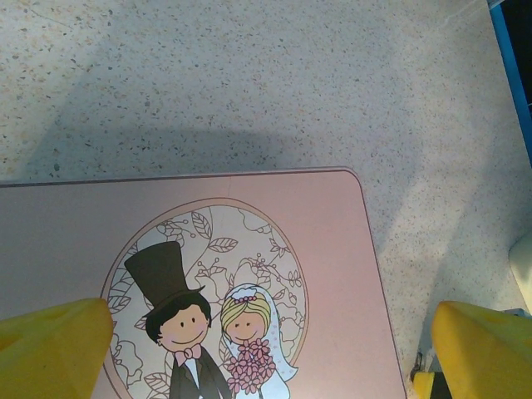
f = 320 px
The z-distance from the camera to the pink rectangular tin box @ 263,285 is 19.0 centimeters.
